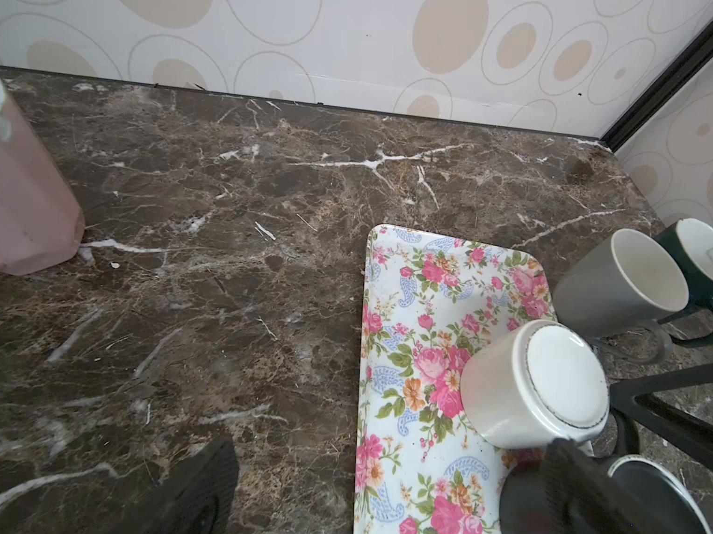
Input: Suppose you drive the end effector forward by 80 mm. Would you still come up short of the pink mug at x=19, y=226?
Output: Yes
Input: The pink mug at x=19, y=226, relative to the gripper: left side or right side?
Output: Left
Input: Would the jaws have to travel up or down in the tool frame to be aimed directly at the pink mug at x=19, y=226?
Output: Up
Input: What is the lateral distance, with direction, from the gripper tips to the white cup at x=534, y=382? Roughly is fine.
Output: Right: 10 cm
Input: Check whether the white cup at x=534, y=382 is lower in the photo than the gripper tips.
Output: No
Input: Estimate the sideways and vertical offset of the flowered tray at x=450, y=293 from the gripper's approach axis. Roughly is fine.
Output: Right: 7 cm / down: 7 cm
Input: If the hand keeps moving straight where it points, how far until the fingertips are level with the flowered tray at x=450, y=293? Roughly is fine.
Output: 23 cm
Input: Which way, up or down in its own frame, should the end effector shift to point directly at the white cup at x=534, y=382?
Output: Down
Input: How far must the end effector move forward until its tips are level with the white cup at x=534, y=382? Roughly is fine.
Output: 10 cm
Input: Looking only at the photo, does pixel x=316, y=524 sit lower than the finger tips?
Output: Yes
